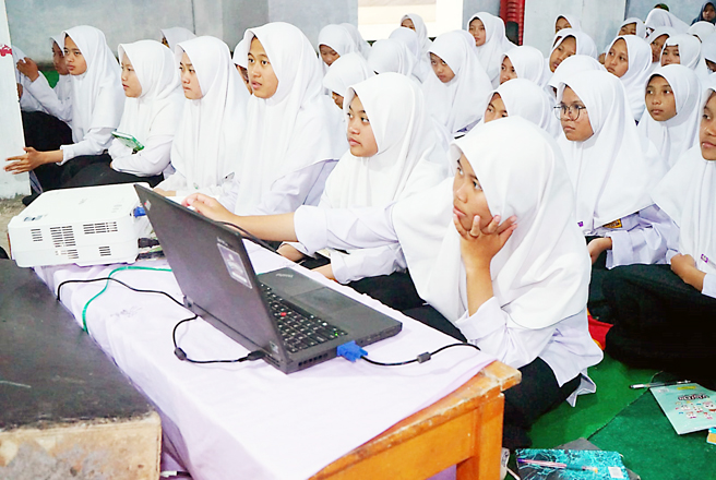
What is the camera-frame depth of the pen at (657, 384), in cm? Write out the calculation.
Edge pixels: (630, 388), (690, 380)
True span across the line of sight ≈ 19.3 cm
Span in the image = √((690 - 630)² + (388 - 380)²) = 61 px
Focal length ≈ 670 px
Depth = focal length × true span / span in the image = 670 × 19.3 / 61 = 212.0 cm
